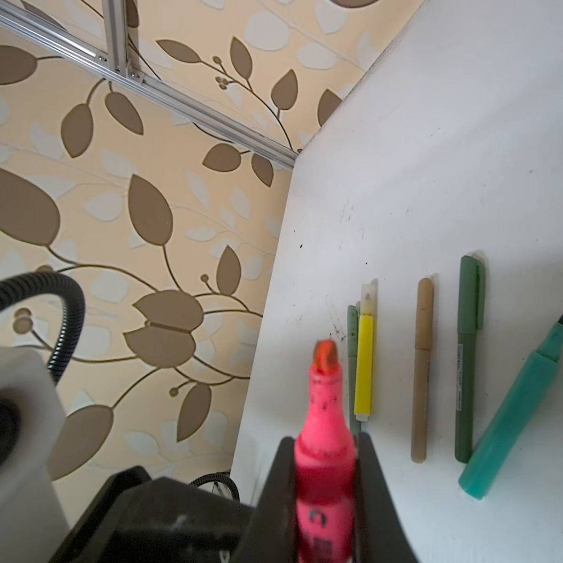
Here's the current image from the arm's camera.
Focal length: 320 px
Prompt: Compute the lateral displacement of the tan pen at 426,286 from the center of the fingertips. [cm] Just the number. Use signs: + is right.
Response: 9.1

Prompt: What is the remaining forward travel for the fingers to reach the tan pen at 426,286 (cm)? Just the number.
Response: 18.1

Prompt: Is the yellow marker at 369,290 leftward or rightward of the gripper?
Response: right

Prompt: Distance the end effector must still advance to come level with the dark green pen at 469,323 (cm)? Just the number.
Response: 13.0

